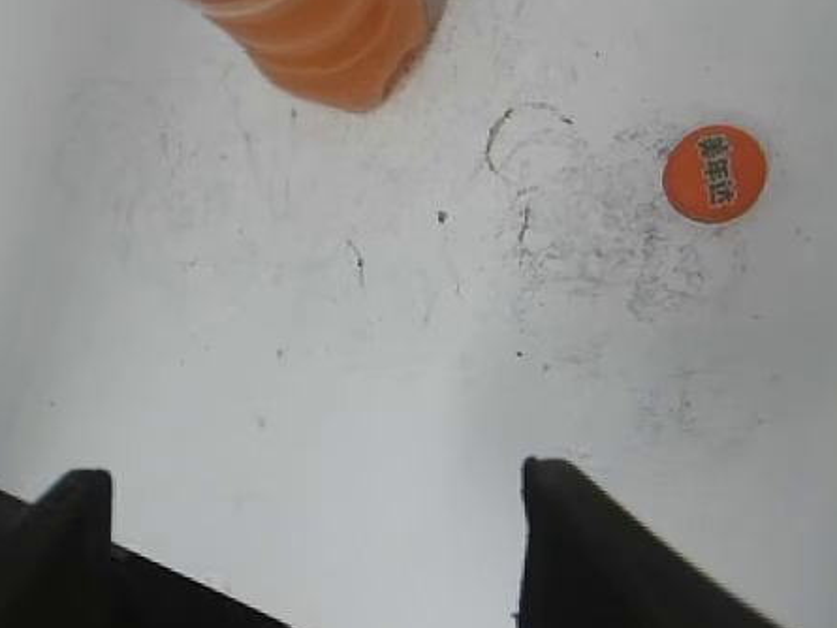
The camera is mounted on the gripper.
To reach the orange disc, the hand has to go right.
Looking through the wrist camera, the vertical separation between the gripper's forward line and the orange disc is 0.004 m up.
